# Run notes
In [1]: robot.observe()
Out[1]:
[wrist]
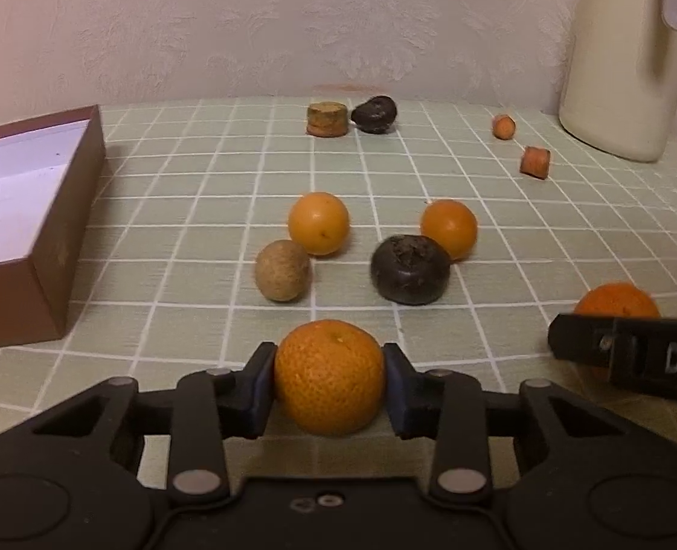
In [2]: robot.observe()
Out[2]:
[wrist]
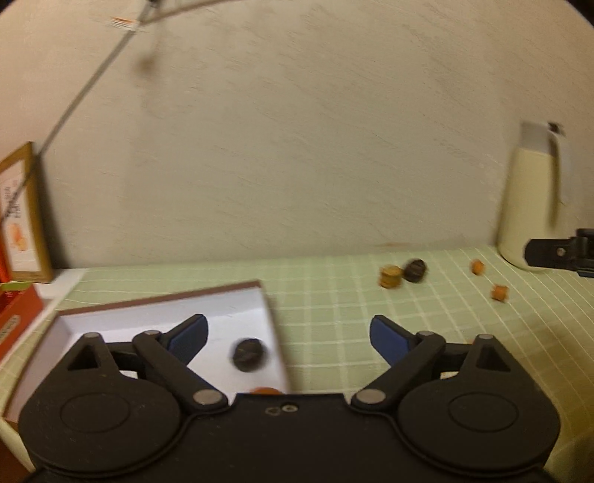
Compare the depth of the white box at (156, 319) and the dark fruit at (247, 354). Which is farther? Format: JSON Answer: {"result": "white box"}
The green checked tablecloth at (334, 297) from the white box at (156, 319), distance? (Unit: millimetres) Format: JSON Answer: {"result_mm": 251}
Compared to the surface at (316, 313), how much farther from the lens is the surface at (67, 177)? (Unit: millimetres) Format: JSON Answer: {"result_mm": 101}
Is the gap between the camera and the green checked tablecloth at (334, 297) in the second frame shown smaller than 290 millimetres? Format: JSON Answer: {"result": false}
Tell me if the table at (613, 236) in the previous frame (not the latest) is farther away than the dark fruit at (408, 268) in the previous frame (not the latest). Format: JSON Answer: {"result": true}
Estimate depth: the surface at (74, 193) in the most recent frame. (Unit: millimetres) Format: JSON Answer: {"result_mm": 472}
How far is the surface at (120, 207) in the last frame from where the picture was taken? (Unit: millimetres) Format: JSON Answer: {"result_mm": 486}
